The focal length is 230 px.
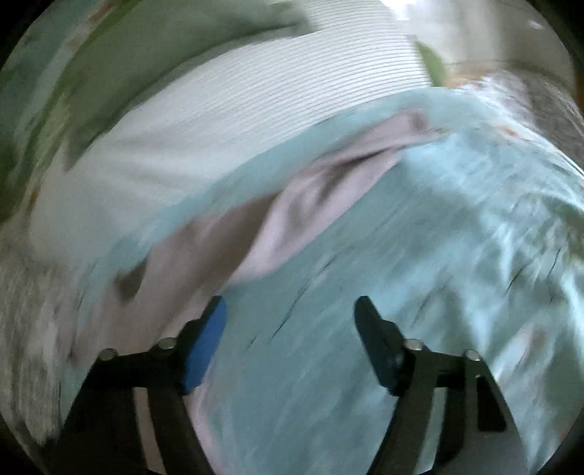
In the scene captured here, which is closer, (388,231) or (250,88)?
(388,231)

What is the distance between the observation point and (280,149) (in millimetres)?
398

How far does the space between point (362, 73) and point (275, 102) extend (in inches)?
8.49

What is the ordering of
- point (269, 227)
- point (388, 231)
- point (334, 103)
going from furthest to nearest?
point (334, 103) → point (269, 227) → point (388, 231)

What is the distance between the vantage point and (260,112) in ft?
1.380

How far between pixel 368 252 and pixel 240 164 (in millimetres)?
337

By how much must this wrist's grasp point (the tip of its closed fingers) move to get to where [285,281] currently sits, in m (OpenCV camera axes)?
(-0.005, 0.004, 0.104)

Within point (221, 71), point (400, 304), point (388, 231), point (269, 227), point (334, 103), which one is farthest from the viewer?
point (334, 103)

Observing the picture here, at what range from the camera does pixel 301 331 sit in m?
0.189

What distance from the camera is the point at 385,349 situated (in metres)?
0.072

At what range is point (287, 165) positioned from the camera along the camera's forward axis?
0.354 m

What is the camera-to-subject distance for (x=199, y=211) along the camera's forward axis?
408mm

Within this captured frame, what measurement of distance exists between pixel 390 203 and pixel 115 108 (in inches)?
22.46

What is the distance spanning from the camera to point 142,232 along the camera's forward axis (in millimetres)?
476

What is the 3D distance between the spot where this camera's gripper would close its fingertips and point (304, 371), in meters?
0.081

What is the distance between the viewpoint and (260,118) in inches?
16.88

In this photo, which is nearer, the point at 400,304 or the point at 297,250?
the point at 400,304

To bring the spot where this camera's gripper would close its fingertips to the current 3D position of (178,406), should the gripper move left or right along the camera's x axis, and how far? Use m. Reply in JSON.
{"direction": "left", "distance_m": 0.033}

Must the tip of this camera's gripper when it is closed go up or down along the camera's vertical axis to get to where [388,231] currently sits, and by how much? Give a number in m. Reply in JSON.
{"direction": "up", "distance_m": 0.047}

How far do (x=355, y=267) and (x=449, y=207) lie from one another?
11.8cm

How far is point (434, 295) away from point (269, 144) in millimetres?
402

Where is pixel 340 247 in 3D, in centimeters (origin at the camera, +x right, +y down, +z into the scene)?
(5.2, 0.6, 22.4)

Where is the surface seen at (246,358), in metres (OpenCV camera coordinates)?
(-0.041, 0.113, 0.196)

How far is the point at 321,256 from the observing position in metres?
0.229

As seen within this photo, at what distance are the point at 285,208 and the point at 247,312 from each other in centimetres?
12.3

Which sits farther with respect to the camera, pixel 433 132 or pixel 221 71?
pixel 221 71

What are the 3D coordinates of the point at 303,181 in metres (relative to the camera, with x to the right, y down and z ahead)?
(0.017, -0.073, 0.266)
